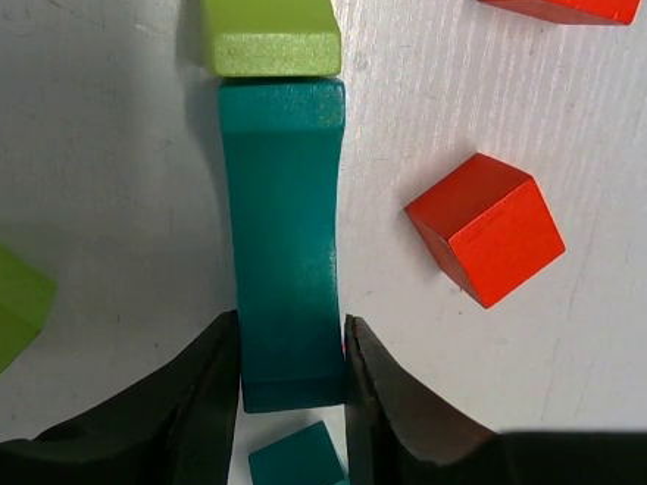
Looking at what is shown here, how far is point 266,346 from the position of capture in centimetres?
12.8

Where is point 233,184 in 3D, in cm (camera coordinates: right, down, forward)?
(-1.8, -1.2, 11.8)

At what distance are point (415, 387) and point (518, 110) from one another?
0.293 feet

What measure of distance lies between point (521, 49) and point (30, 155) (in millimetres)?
120

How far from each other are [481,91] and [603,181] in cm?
5.0

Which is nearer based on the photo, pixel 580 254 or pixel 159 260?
pixel 159 260

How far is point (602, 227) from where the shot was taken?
17.4 cm

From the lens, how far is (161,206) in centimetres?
13.7

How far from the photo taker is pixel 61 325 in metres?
0.140

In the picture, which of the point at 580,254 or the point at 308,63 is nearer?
the point at 308,63

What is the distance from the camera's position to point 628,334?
0.193 meters

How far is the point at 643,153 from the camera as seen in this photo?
16.8 cm

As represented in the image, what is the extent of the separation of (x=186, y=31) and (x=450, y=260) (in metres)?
0.081

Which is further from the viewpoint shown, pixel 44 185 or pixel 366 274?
pixel 366 274

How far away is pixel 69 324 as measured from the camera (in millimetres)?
141

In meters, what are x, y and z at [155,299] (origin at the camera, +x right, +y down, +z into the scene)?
(-0.042, 0.014, 0.144)

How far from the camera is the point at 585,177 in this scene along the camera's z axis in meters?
0.166

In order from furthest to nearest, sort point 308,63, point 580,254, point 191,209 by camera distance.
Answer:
point 580,254
point 191,209
point 308,63

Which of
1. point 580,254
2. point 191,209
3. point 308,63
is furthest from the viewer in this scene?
point 580,254

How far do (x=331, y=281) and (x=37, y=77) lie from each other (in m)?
0.076

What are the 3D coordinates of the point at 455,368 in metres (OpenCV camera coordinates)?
(0.041, 0.039, 0.178)

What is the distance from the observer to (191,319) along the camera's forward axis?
0.488ft

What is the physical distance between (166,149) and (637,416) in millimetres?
190
